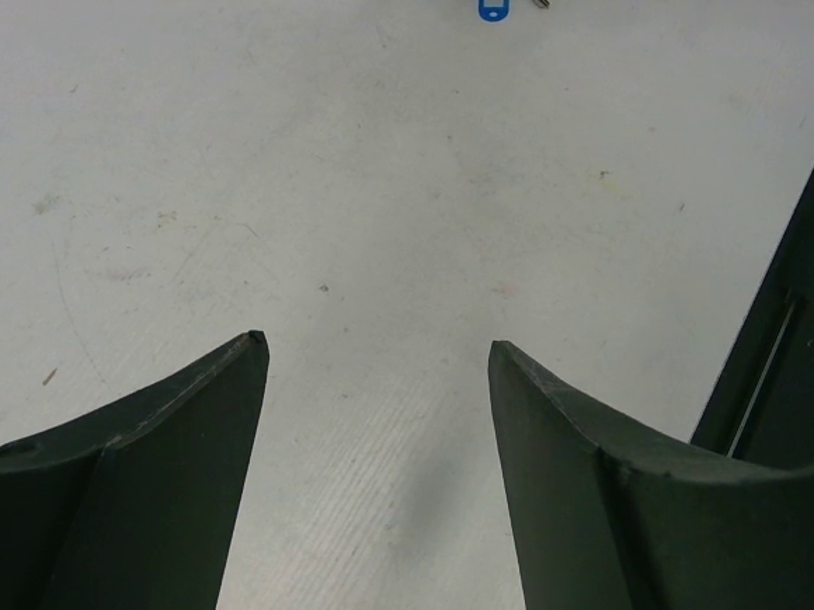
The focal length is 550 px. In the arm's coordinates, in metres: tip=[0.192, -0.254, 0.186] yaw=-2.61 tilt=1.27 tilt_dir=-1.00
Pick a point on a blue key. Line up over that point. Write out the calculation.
Blue key: at (494, 0)
Spot straight below the gripper: (423, 432)
Offset right in the picture ≈ 0.056 m
Offset up in the picture ≈ 0.308 m
Picture right, in the arm's axes = (cos(yaw), sin(yaw)) = (cos(-2.61), sin(-2.61)) = (-0.862, -0.507)
Picture up, in the arm's axes = (-sin(yaw), cos(yaw)) = (0.507, -0.862)
Move = offset right · picture right + offset up · picture up = 0.056 · (-0.862, -0.507) + 0.308 · (0.507, -0.862) = (0.108, -0.294) m
Target = tip + move = (0.192, -0.254) + (0.108, -0.294) = (0.300, -0.548) m
Distance to move = √(0.108² + (-0.294)²) = 0.313 m
Already lined up (within 0.02 m)? 0.313 ≥ 0.02, so no
